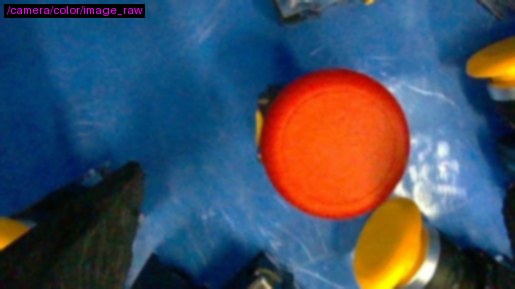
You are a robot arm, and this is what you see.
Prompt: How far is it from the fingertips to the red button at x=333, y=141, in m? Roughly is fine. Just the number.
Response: 0.01

